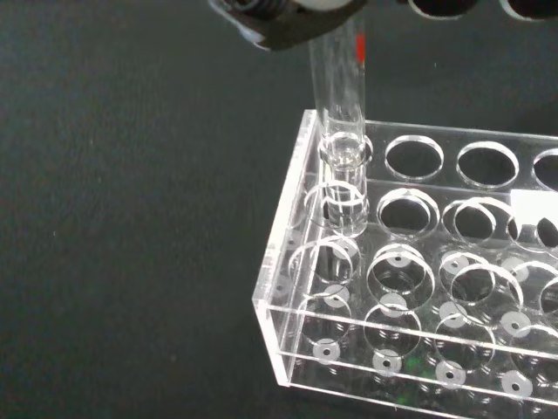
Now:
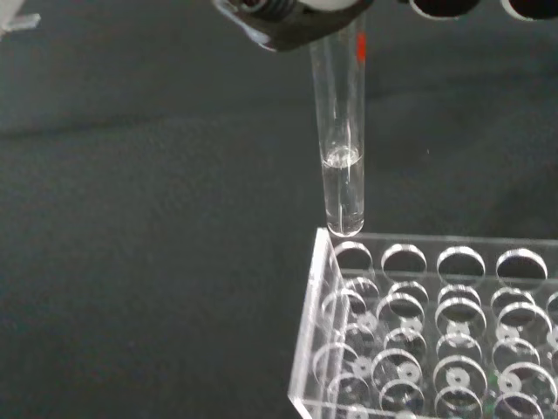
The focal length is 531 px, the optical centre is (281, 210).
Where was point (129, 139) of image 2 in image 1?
[85, 17]
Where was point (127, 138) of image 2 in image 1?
[83, 16]
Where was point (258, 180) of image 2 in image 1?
[234, 79]
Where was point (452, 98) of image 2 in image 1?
[465, 20]
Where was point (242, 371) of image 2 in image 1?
[190, 283]
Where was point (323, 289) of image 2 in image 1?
[310, 178]
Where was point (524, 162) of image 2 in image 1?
[539, 95]
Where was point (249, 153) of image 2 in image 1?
[227, 49]
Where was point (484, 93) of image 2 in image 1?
[501, 20]
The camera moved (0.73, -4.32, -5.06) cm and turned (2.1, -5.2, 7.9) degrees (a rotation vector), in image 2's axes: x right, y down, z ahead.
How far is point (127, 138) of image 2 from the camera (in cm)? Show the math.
In image 1: (83, 16)
Lens distortion: small
Without the rotation = (83, 16) rotated by (-2.1, 5.2, -7.9) degrees = (116, 68)
Disparity in y = 68 - 138 = -70 px
Pixels from centre = 68 - 210 = -142 px
Depth = (focal length · move down - pixels from centre · move ahead) / disparity = (531 · (-4.32) - (-142) · (-5.06)) / (-70) = (-2293.92 - 718.52) / (-70) = -3012.44 / (-70) = 43.0 cm
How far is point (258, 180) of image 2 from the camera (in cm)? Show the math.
In image 1: (234, 79)
Lens distortion: small
Without the rotation = (234, 79) rotated by (-2.1, 5.2, -7.9) degrees = (266, 104)
Disparity in y = 104 - 180 = -76 px
Pixels from centre = 104 - 210 = -106 px
Depth = (focal length · move down - pixels from centre · move ahead) / disparity = (531 · (-4.32) - (-106) · (-5.06)) / (-76) = (-2293.92 - 536.36) / (-76) = -2830.28 / (-76) = 37.2 cm
